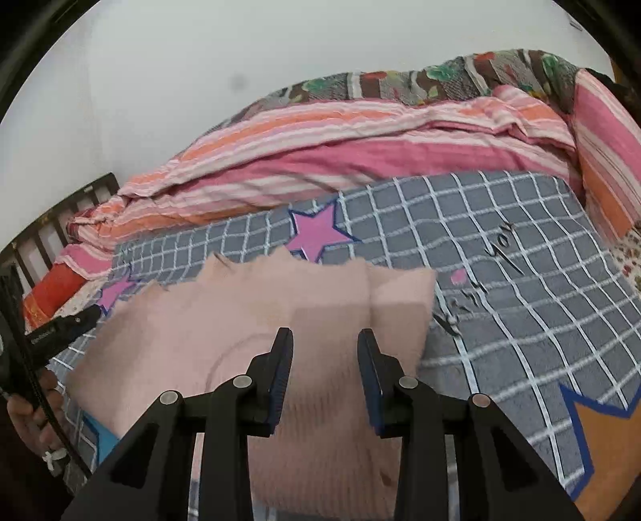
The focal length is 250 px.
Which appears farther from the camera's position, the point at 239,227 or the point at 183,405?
the point at 239,227

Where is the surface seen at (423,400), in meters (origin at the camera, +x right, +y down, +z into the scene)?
(0.032, 0.041, 0.068)

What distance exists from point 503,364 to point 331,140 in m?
0.367

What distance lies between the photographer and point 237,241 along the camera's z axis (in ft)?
1.299

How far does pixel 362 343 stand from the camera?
0.107m

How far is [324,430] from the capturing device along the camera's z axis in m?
0.114

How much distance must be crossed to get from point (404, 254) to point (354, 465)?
23.0 centimetres

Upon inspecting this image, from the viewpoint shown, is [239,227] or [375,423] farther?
[239,227]

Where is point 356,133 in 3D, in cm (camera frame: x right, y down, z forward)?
(4.9, -21.8, 34.0)

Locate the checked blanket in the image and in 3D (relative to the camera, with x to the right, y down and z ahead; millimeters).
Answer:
(521, 321), at (167, 41, 158)

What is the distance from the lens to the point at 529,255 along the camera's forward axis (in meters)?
0.215

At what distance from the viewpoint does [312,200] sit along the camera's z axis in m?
0.377

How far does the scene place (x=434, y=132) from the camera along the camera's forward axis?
31.8 cm

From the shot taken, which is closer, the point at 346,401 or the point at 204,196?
the point at 346,401

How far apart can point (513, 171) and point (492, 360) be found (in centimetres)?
29.8

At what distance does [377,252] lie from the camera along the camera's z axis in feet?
0.963

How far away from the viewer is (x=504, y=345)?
0.471ft

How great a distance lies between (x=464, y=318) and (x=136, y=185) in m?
0.758
